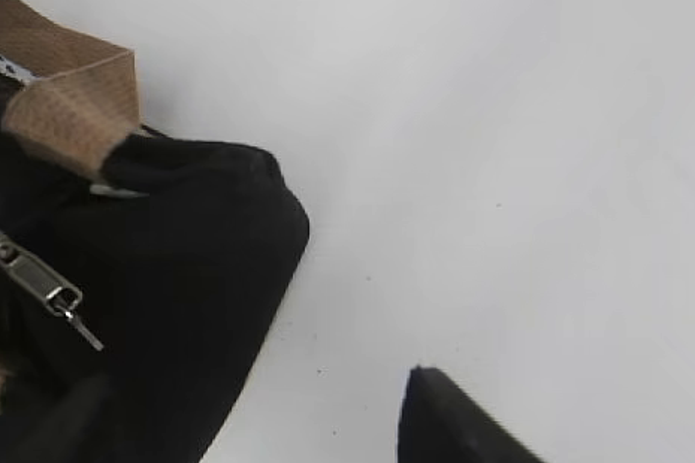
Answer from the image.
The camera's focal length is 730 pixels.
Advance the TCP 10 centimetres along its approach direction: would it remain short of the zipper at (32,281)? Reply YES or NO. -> NO
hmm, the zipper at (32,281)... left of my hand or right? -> left
